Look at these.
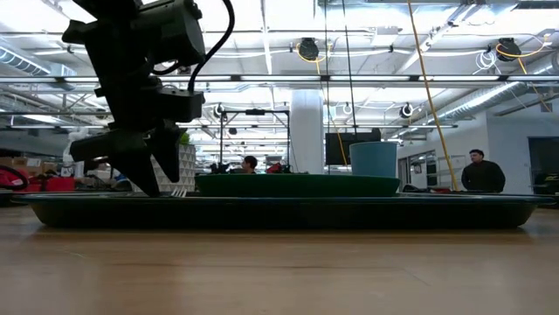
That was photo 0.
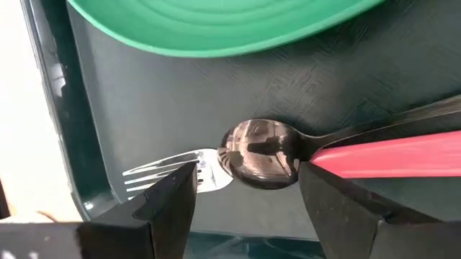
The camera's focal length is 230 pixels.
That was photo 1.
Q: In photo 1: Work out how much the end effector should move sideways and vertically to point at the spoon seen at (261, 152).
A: 0.4 centimeters right, 0.6 centimeters up
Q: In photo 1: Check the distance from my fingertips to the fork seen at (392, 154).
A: 6.0 centimeters
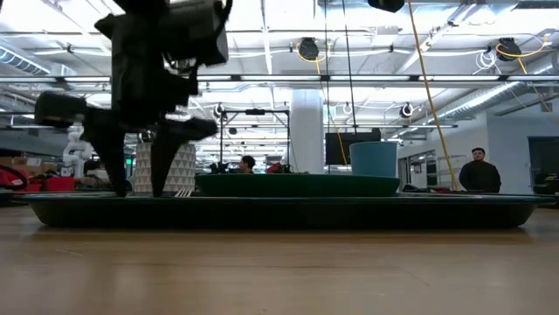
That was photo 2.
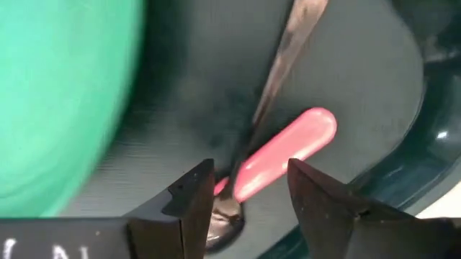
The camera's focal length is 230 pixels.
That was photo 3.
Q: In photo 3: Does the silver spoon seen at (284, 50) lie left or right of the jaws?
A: right
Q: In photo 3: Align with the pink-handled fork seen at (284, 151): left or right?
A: right
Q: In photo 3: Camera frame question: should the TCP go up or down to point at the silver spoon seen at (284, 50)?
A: up
